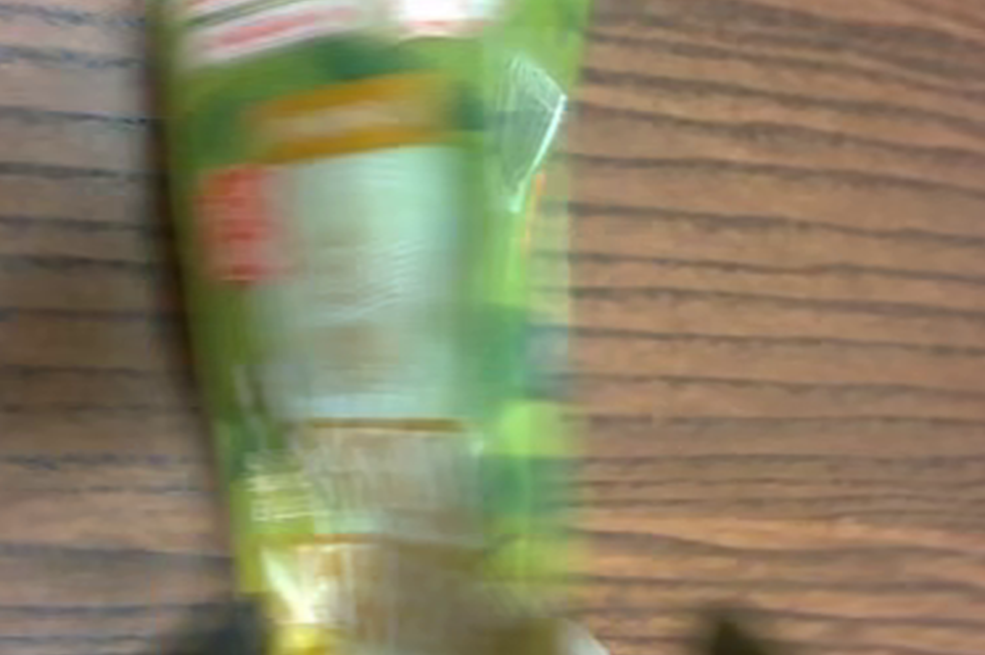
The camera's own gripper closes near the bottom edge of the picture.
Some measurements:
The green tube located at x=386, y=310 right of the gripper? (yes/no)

no

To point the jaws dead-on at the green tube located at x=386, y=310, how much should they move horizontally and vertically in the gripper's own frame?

left by 1.1 centimetres, up by 2.9 centimetres

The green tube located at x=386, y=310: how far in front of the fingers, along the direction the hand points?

2.6 centimetres

